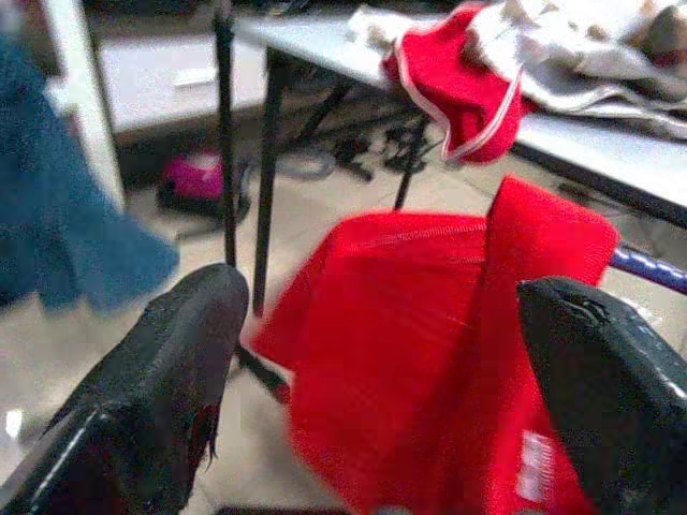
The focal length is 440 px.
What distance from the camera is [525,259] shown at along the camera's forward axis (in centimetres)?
20.8

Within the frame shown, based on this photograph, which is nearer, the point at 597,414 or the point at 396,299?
the point at 597,414

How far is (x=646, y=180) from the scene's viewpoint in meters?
0.433

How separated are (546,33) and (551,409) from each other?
0.499 m

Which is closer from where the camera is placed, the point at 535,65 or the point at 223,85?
the point at 535,65

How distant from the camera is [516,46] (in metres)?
0.475

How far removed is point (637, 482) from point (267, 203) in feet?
2.608

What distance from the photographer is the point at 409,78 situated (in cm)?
53.0

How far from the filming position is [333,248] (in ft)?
0.878

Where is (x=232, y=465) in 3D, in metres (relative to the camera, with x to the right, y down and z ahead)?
(-0.213, 0.393, 0.819)

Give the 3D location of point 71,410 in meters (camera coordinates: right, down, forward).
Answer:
(-0.036, 0.020, 0.057)

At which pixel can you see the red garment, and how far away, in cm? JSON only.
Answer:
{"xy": [408, 323], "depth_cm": 26.3}

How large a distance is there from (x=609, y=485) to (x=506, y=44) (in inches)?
20.17

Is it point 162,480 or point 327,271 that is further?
point 327,271

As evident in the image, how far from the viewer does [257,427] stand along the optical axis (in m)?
0.877

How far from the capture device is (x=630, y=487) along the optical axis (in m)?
0.063

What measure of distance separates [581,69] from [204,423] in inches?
22.59

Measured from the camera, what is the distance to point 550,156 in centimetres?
44.8
